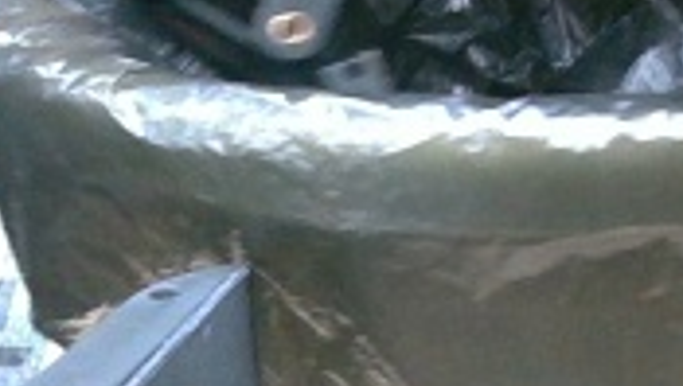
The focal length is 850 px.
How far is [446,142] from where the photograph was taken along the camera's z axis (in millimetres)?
79

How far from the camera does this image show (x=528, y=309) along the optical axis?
0.272 feet

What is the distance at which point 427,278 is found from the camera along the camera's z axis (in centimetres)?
8.4

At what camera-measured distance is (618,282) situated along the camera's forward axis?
0.258 ft

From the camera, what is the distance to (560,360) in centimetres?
8.5

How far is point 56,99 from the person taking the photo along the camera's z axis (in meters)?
0.099

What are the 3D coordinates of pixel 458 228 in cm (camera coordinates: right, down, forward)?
(1.1, 0.3, 7.9)

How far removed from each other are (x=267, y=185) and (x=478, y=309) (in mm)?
24

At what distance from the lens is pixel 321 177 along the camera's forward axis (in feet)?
0.273

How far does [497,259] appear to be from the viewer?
80 millimetres

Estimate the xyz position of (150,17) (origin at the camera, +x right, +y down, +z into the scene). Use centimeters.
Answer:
(-2.8, -2.7, 14.2)

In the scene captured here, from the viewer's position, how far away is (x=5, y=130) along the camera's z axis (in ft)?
0.349

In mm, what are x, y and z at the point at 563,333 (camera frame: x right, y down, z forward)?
(23, 14, 83)
